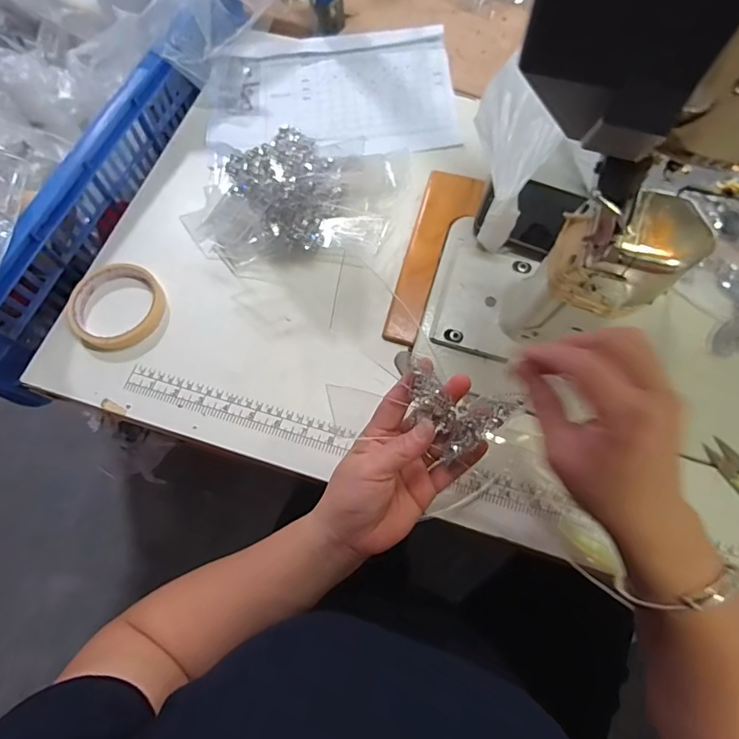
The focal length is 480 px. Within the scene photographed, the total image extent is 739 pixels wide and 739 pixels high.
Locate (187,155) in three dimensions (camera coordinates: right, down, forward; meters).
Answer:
(-0.210, -0.247, 0.556)

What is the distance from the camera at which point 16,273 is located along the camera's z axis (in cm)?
46.3

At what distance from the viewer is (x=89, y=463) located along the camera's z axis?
1.18 m

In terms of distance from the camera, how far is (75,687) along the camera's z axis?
27.1 cm

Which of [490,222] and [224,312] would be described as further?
[224,312]

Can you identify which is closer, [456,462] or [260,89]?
[456,462]

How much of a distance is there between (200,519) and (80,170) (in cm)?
87.4

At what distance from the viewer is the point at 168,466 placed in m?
1.15

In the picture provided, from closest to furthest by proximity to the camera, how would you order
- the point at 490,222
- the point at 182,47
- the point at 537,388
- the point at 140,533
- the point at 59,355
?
the point at 537,388 < the point at 490,222 < the point at 59,355 < the point at 182,47 < the point at 140,533

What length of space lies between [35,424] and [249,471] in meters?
0.57

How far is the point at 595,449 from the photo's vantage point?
0.829 feet

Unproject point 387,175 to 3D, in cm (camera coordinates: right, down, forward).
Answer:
(2.0, -21.5, 53.3)

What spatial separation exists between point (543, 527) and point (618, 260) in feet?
0.74

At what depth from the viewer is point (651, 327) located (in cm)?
44.1

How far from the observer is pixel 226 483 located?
113.8 cm

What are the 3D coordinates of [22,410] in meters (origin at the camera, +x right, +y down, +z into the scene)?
(-0.871, 0.102, 1.209)

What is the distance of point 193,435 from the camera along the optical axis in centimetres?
43.6

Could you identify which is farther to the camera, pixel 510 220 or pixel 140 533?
pixel 140 533

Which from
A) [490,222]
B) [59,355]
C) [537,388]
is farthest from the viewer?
[59,355]

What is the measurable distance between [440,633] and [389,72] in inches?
26.58

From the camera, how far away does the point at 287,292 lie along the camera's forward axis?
490 mm

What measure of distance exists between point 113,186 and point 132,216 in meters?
0.06

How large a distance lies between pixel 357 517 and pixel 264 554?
0.297 feet
